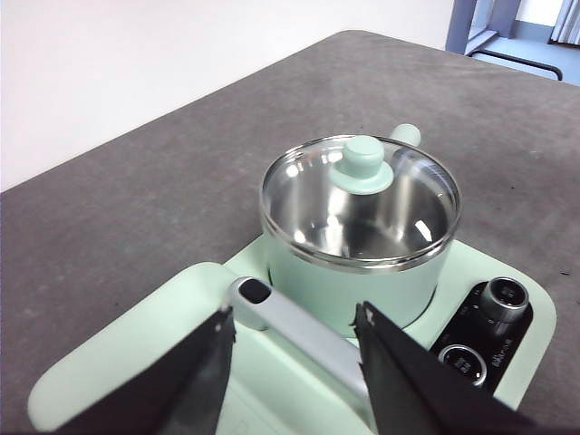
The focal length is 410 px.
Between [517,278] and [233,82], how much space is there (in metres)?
0.628

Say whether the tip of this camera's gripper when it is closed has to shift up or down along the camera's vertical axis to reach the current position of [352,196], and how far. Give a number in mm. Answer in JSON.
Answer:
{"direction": "up", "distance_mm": 46}

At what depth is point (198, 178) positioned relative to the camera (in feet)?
1.908

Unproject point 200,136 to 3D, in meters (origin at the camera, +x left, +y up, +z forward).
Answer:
(0.155, 0.132, 0.666)

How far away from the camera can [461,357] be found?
298 millimetres

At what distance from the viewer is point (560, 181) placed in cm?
56.3

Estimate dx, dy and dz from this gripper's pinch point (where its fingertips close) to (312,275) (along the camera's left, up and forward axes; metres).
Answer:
(-0.010, -0.012, 0.168)

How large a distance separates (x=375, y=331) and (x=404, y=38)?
136.2 cm

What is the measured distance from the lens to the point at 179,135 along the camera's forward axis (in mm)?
669

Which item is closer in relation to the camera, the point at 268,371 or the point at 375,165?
the point at 268,371

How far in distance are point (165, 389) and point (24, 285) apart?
0.459 metres

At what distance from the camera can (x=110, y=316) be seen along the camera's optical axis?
0.416m

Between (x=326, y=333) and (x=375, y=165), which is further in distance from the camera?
(x=375, y=165)

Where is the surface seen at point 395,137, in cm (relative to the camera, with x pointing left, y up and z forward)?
(-10.6, 8.7, 44.2)

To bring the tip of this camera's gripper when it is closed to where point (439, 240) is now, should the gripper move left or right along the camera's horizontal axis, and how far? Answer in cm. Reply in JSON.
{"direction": "right", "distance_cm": 9.8}

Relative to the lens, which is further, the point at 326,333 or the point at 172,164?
the point at 172,164

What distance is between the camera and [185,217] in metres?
0.523

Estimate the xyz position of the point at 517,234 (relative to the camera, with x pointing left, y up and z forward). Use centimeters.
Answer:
(-26.3, -1.9, 49.2)

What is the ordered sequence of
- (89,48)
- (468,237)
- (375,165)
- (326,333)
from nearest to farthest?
1. (326,333)
2. (375,165)
3. (468,237)
4. (89,48)

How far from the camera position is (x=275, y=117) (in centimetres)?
70.7

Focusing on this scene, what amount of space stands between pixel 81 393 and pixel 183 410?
9.24 inches

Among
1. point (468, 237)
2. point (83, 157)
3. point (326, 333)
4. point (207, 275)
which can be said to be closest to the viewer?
point (326, 333)

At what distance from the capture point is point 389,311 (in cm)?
30.9

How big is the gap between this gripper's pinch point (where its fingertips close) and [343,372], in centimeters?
13.3

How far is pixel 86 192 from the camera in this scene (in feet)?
1.845

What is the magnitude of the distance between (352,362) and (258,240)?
0.193 metres

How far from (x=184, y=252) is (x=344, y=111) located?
1.283 ft
